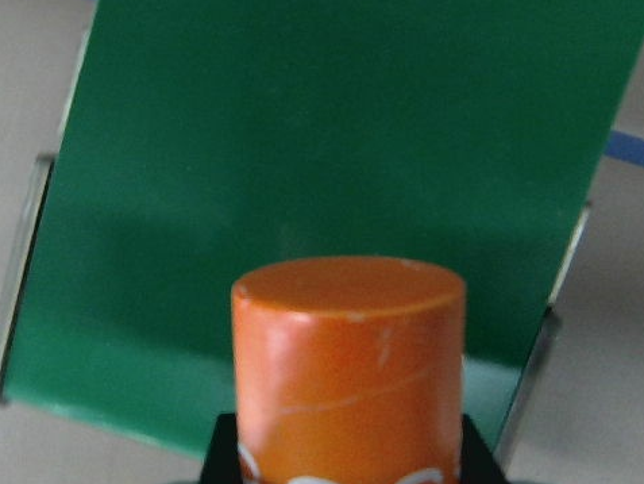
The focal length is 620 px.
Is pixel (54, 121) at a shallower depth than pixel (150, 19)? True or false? false
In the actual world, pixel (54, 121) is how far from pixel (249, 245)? 123 mm
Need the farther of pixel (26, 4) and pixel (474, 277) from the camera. pixel (26, 4)
